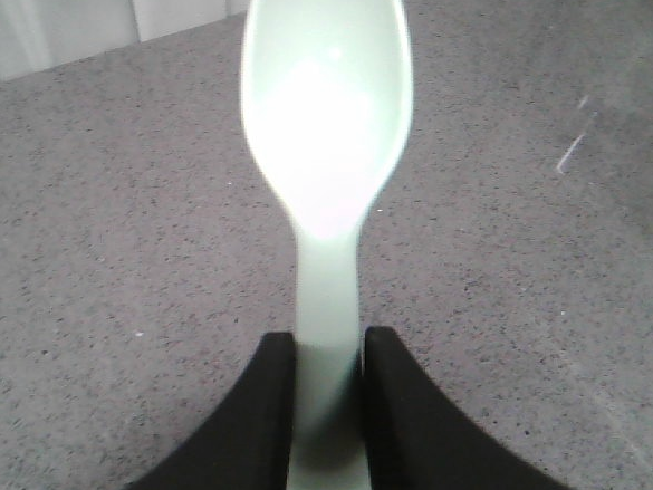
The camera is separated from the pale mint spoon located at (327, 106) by fifteen centimetres.
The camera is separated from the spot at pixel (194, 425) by thirty-eight centimetres.
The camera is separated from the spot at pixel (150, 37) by fifty-seven centimetres.
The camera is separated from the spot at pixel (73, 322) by forty-one centimetres.
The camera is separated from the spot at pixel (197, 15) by fifty-eight centimetres.
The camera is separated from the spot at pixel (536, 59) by sixty-one centimetres.
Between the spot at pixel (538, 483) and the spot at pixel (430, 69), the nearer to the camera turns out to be the spot at pixel (538, 483).
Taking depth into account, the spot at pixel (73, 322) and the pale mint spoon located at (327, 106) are thirty-three centimetres apart.
